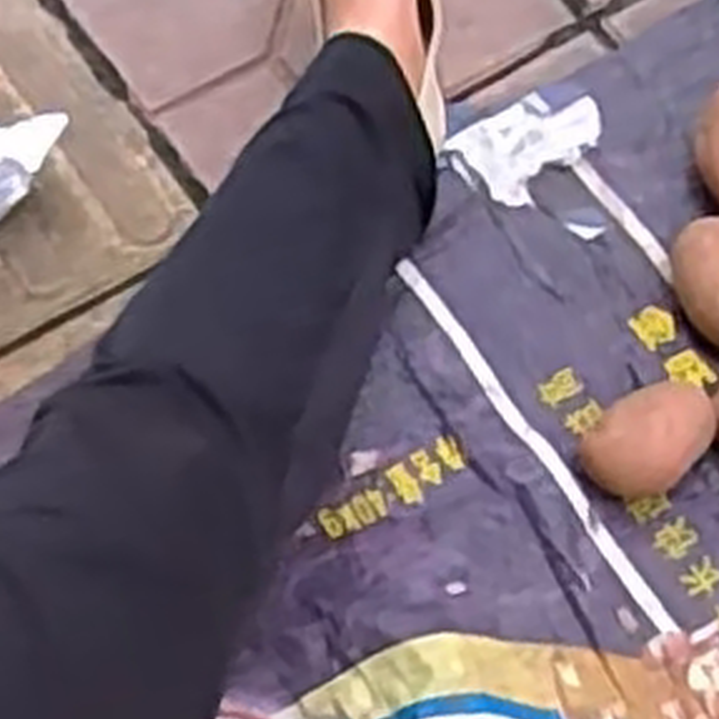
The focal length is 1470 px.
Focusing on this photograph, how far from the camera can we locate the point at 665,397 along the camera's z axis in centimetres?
84.5

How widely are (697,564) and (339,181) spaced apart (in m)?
0.306

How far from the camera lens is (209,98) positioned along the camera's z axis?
3.371ft

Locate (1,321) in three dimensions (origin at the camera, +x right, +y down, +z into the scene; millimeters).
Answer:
(-226, -23, 949)

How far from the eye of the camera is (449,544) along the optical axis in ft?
2.779

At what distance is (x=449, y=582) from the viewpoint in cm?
84.0

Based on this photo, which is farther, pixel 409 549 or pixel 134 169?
pixel 134 169

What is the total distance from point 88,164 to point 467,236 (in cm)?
25.9

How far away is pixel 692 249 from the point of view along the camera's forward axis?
899 mm

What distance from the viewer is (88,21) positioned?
106.8 centimetres

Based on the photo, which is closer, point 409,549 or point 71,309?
point 409,549

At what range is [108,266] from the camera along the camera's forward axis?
3.162 feet

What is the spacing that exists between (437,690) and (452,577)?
0.236 ft

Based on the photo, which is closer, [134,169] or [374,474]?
[374,474]

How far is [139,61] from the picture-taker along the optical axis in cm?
104.8

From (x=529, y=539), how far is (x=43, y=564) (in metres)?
0.344

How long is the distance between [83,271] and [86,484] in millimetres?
366

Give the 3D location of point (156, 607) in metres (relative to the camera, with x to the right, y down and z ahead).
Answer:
(-0.079, 0.097, 0.578)

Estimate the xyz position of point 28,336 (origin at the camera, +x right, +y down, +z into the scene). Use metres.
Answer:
(-0.207, -0.014, 0.942)

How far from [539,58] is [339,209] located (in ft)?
0.870

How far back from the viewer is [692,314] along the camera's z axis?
89.2 centimetres
